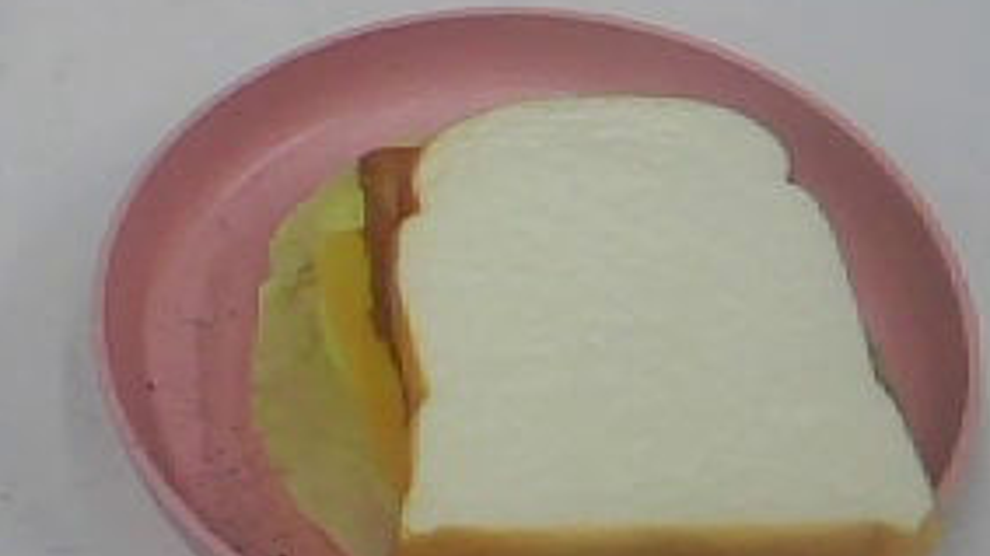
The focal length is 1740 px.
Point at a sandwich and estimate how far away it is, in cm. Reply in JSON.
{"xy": [571, 393], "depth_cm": 37.8}
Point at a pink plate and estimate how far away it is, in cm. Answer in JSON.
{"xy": [183, 267], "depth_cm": 46.2}
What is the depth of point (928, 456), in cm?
40.2
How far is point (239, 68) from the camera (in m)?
0.525
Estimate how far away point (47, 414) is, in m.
0.444
